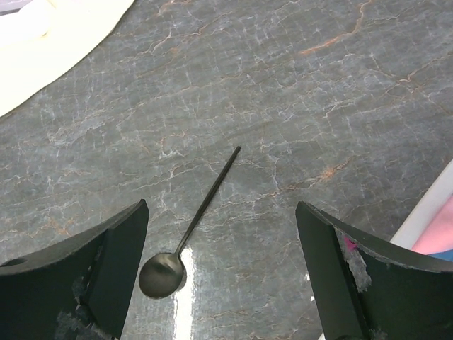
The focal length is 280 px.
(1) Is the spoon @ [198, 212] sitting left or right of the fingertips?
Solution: left
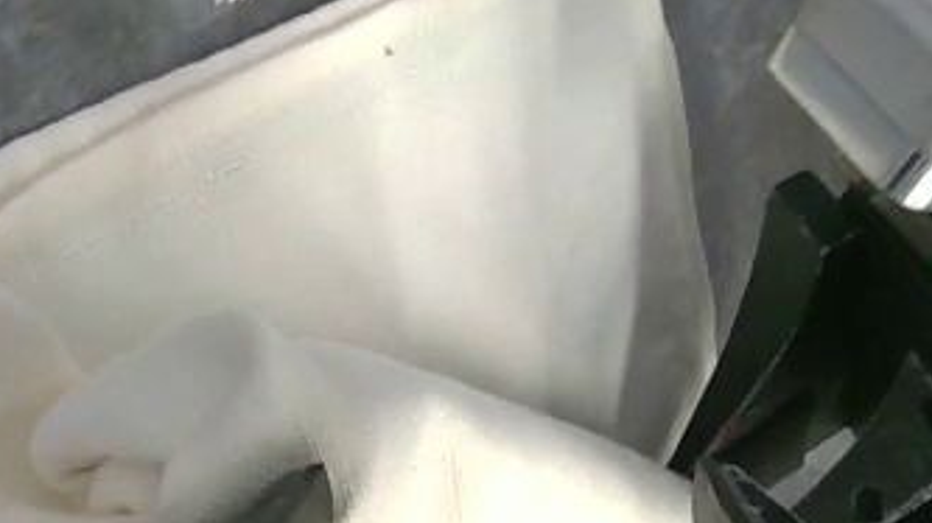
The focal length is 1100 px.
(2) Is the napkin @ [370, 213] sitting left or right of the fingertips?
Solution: left
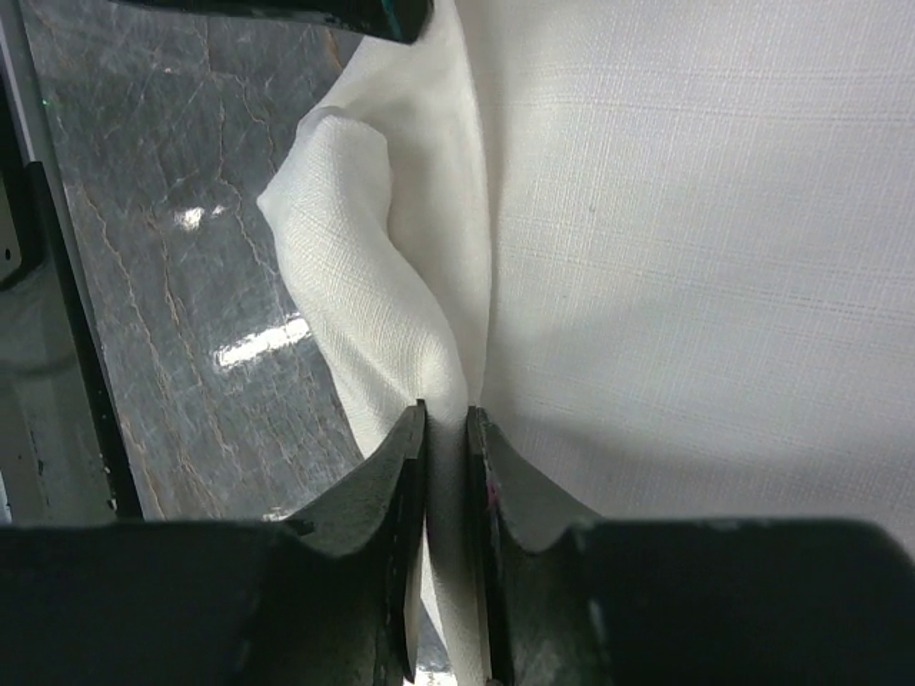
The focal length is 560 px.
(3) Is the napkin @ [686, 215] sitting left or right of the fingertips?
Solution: right
